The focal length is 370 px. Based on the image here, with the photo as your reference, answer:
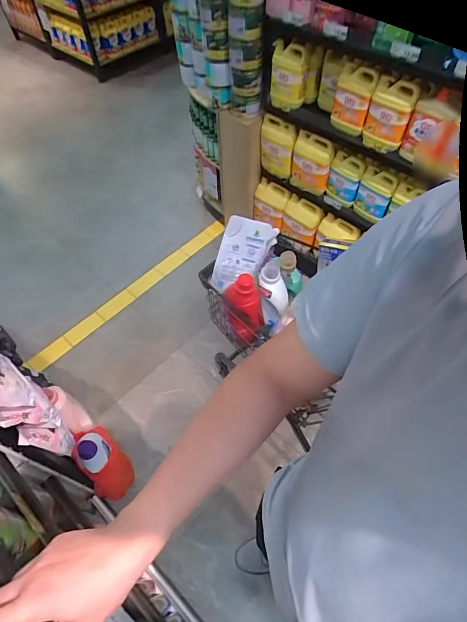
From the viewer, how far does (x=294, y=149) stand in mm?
1828

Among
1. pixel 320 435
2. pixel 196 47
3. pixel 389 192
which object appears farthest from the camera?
pixel 196 47

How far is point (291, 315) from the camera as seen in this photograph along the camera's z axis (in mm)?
1038

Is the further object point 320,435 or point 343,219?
point 343,219

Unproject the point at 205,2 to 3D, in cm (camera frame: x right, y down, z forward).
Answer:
(-15.0, -166.4, 199.5)

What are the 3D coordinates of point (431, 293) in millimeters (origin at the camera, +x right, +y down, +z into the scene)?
(151, -14, 282)

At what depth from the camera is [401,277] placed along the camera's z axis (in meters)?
0.297

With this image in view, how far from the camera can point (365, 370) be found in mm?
336

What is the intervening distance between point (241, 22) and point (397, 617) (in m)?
2.218

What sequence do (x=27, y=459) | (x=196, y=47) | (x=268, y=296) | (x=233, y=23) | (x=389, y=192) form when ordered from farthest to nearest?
(x=196, y=47) → (x=233, y=23) → (x=389, y=192) → (x=268, y=296) → (x=27, y=459)

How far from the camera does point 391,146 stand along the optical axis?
4.958 ft

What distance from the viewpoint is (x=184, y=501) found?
415mm

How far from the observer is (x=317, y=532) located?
0.390 metres

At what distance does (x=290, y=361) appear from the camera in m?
0.447

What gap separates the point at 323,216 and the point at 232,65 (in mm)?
883

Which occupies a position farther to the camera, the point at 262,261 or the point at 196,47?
the point at 196,47

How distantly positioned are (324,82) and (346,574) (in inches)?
74.35

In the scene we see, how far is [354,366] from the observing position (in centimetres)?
35.6

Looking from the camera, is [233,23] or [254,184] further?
[254,184]

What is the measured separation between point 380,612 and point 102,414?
4.974 feet

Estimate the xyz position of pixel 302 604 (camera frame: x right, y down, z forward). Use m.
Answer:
(0.072, 0.304, 0.383)

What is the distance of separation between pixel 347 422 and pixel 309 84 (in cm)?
176.3

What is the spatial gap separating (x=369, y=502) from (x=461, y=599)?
0.304 feet
